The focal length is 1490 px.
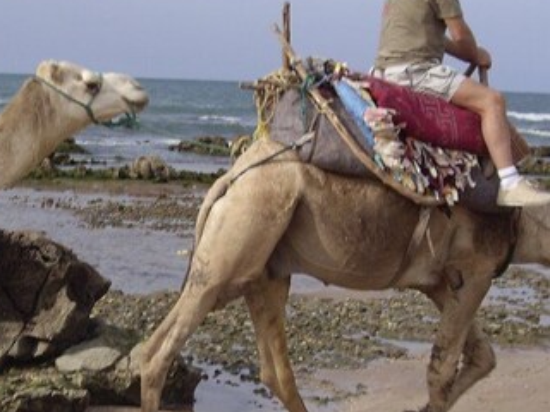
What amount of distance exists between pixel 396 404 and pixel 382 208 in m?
2.64

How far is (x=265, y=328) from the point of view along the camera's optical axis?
7.99 m

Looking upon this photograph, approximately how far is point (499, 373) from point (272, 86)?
3.86m

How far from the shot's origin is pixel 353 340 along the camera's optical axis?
11908 millimetres

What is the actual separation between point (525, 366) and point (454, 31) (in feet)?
13.4

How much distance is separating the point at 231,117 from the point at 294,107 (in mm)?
61199

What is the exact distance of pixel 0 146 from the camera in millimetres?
7742

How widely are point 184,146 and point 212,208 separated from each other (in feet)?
117

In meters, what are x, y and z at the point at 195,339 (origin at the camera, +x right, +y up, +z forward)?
(-0.62, -1.04, 11.58)

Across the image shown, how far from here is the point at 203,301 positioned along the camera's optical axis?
747 cm

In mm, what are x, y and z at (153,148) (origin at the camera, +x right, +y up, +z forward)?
(-3600, 1712, 44126)

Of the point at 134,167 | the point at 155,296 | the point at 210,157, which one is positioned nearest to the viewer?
the point at 155,296

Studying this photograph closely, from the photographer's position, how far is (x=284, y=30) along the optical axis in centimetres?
798

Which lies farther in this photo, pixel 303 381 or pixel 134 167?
pixel 134 167

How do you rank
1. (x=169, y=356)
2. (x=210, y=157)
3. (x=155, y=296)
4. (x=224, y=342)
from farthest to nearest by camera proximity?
(x=210, y=157) > (x=155, y=296) > (x=224, y=342) > (x=169, y=356)

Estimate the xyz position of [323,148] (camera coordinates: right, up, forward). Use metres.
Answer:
(0.25, 0.29, 7.56)

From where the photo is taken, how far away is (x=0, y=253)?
10.0m

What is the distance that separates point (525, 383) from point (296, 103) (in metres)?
3.72

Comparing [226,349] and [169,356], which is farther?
[226,349]

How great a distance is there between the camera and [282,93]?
7.90 metres

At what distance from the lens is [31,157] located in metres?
7.76

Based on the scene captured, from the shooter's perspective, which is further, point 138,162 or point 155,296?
point 138,162

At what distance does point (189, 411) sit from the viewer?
957 centimetres
